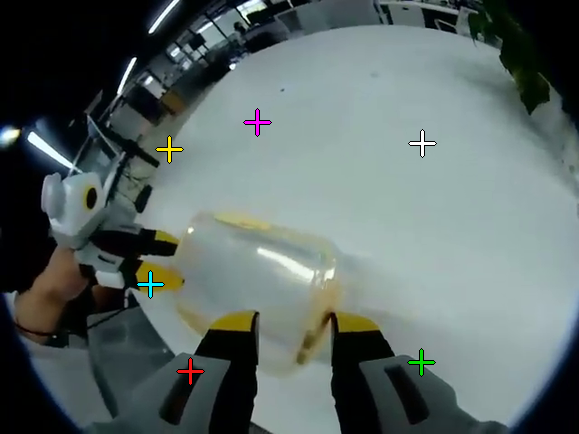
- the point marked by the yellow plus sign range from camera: 574 mm
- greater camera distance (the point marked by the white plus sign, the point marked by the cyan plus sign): The point marked by the white plus sign
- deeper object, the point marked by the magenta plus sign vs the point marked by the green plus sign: The point marked by the magenta plus sign
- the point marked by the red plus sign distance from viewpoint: 45 mm
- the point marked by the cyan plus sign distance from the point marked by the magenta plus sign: 347 mm
